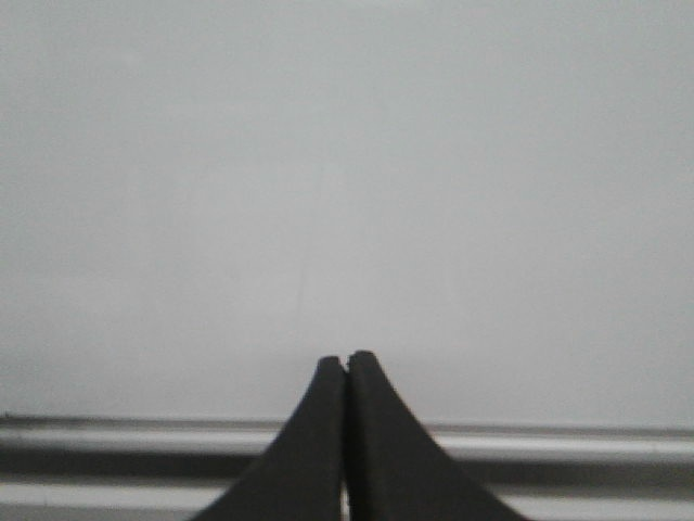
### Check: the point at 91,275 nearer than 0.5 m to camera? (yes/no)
yes

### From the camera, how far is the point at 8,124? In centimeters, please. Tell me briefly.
The camera is separated from the point at 8,124 by 23.1 cm.

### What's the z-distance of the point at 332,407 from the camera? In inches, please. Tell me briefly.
The point at 332,407 appears at a camera distance of 3.5 in.

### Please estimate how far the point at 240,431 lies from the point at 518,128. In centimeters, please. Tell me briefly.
The Euclidean distance from the point at 240,431 to the point at 518,128 measures 20.4 cm.

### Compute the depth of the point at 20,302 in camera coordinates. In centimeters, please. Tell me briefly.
Seen from the camera, the point at 20,302 lies at a depth of 26.4 cm.

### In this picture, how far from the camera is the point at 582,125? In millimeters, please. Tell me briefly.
Seen from the camera, the point at 582,125 lies at a depth of 217 mm.

